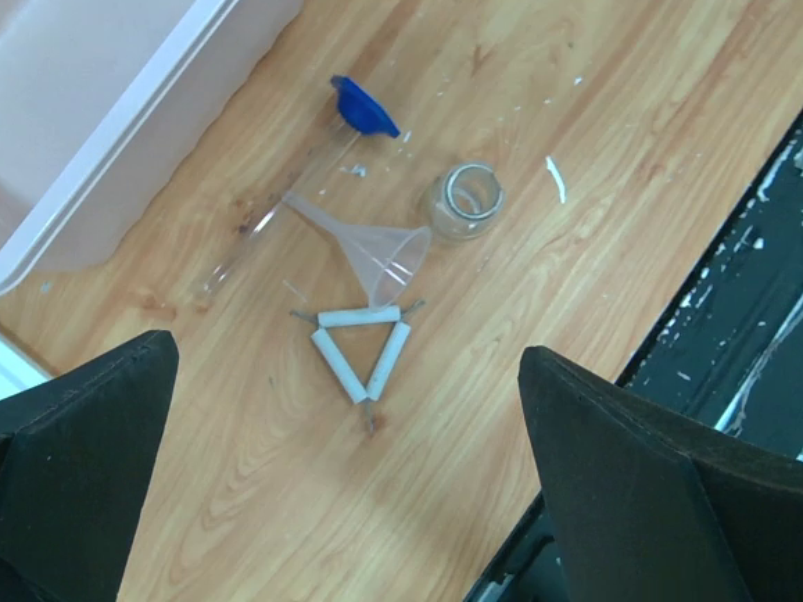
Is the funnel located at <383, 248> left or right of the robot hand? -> right
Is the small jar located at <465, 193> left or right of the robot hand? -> right
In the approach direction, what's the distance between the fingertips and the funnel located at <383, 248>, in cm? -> 17.6 centimeters
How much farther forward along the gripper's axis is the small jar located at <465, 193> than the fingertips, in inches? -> 7.3 inches
